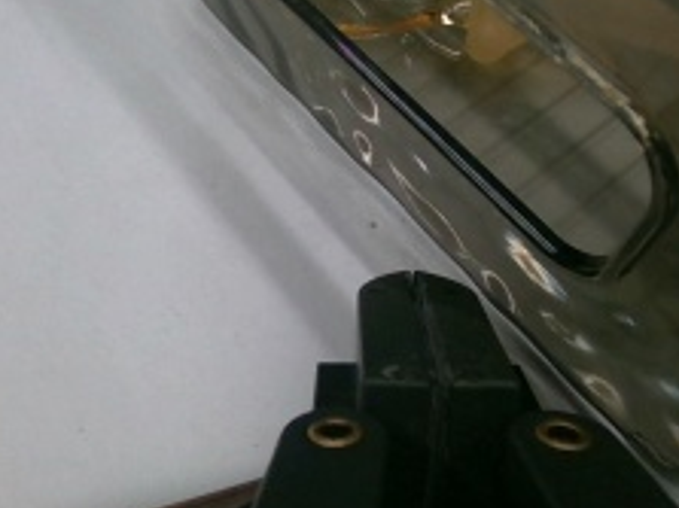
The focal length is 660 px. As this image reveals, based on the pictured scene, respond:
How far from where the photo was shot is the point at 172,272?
126mm

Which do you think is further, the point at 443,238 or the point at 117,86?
the point at 117,86

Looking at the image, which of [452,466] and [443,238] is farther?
[443,238]

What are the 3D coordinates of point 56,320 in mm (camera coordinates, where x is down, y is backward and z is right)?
(13, -123, -53)

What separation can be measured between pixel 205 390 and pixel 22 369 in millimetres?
34

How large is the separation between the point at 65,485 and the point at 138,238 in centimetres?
4.7

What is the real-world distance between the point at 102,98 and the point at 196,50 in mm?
23

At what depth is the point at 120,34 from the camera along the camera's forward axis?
0.153 m

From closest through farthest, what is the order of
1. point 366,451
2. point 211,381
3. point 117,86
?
point 366,451
point 211,381
point 117,86

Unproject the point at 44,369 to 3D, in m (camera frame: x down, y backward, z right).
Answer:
(0.021, -0.119, -0.054)

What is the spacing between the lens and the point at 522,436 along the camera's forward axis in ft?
0.228

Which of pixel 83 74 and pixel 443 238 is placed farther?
pixel 83 74

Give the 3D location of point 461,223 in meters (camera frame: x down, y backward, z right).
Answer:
(-0.005, -0.110, 0.020)

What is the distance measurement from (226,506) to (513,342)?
0.184 ft

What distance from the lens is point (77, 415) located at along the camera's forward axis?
0.115 metres

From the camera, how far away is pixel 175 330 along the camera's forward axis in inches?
4.77

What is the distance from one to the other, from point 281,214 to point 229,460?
4.8cm

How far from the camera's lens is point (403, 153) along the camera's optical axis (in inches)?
4.41

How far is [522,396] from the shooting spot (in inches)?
3.02

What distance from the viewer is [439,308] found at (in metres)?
0.092

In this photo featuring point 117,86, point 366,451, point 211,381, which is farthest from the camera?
point 117,86

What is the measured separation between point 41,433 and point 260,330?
0.042 m

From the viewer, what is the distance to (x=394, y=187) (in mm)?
125
